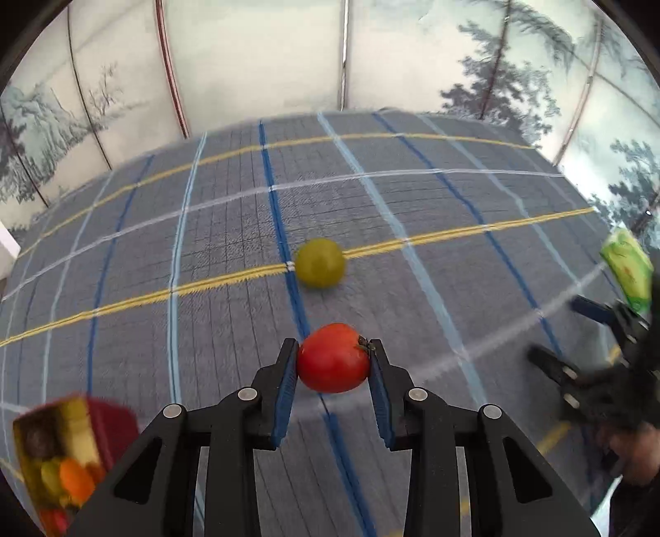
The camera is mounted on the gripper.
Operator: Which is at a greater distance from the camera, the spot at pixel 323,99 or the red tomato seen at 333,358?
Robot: spot at pixel 323,99
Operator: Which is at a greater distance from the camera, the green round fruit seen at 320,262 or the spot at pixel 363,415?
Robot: green round fruit seen at 320,262
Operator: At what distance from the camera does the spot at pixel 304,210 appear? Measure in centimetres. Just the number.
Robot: 24.1
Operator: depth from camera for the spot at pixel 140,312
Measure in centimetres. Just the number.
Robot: 17.5
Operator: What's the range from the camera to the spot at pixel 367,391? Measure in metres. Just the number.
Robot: 0.151
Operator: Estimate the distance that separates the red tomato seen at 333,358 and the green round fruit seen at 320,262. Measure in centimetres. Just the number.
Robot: 8.0
